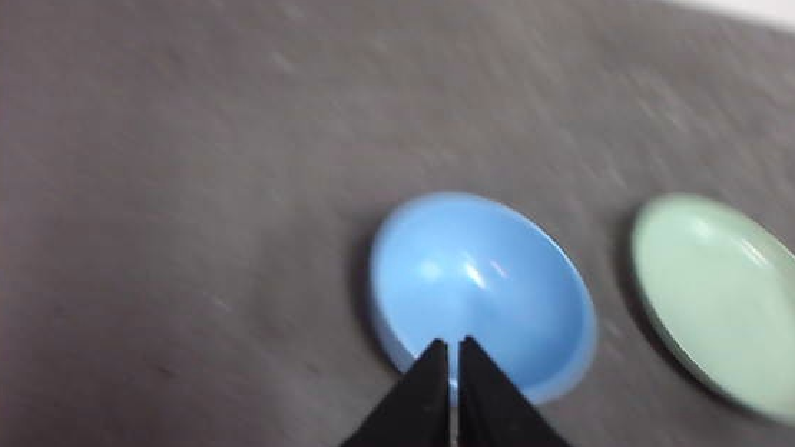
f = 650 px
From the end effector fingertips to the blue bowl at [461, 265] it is 29.7 centimeters.
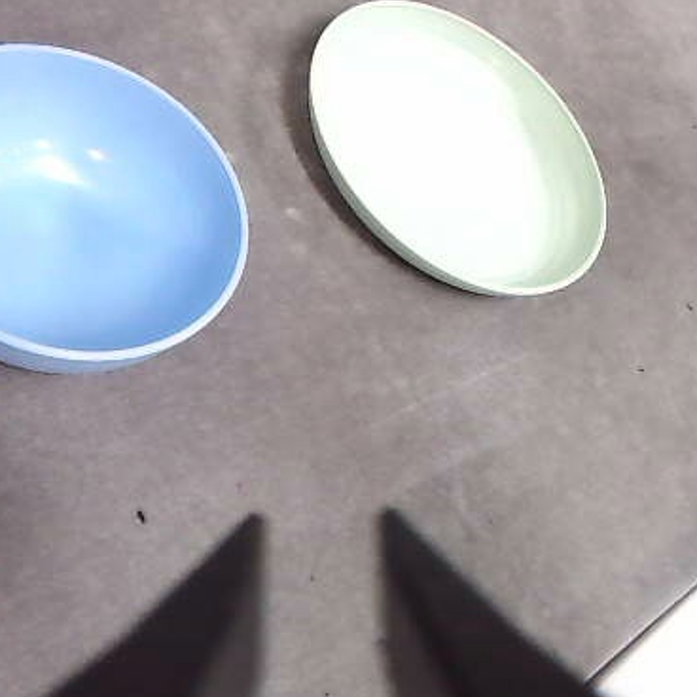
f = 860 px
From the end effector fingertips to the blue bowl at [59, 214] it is 27.2 centimeters.
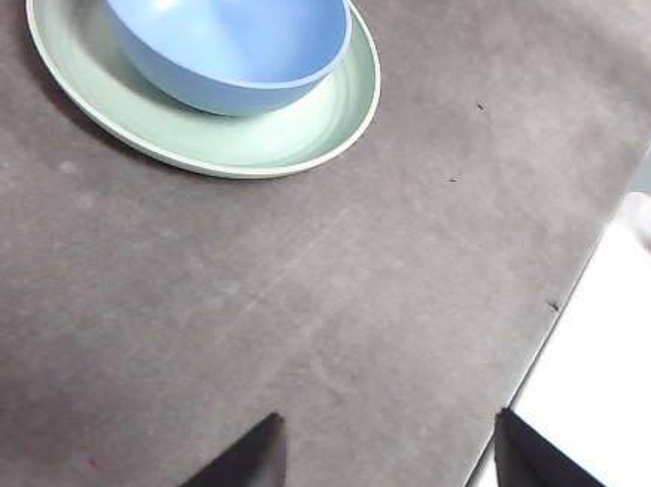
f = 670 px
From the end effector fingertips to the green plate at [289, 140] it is 30.8 centimeters.
